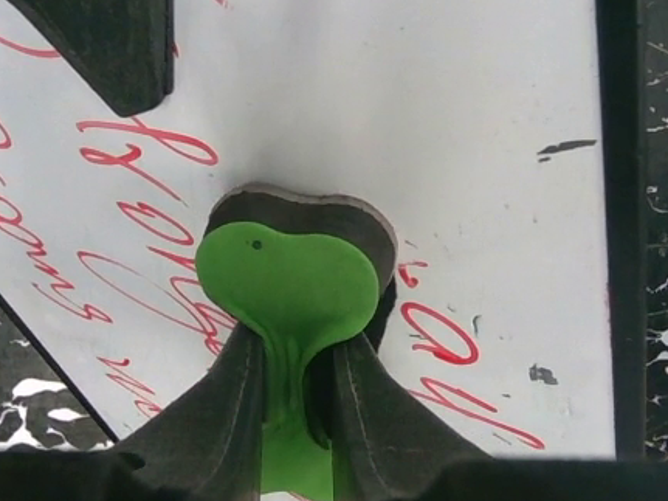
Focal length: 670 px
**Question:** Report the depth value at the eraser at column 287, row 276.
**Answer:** 4.8 inches

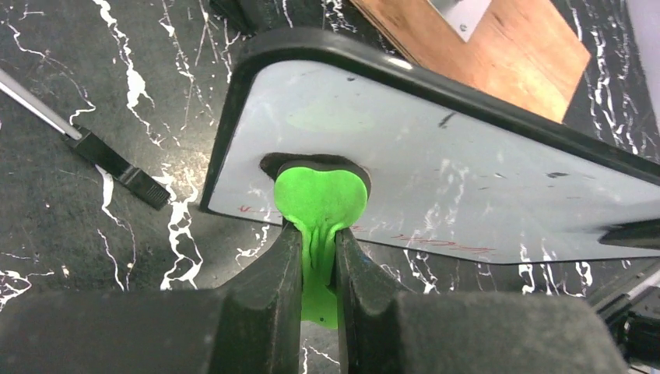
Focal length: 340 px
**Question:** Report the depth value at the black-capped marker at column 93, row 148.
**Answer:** 7.9 inches

